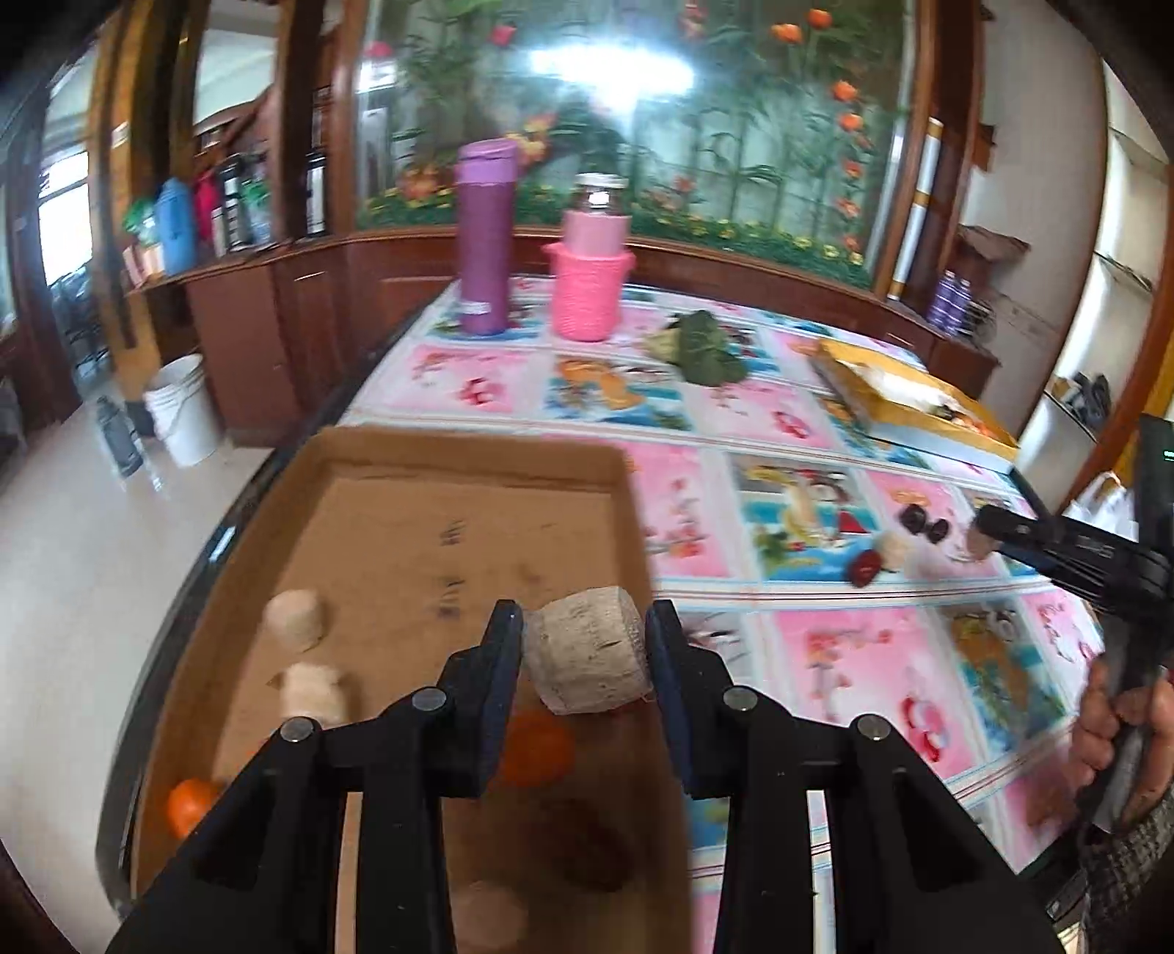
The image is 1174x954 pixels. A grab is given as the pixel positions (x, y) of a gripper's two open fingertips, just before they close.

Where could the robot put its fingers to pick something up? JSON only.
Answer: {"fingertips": [[263, 650], [339, 597]]}

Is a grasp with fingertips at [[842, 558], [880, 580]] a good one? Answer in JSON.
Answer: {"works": true}

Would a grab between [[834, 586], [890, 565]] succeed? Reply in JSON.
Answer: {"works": false, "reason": "blocked"}

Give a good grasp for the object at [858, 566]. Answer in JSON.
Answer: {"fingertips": [[838, 552], [883, 591]]}

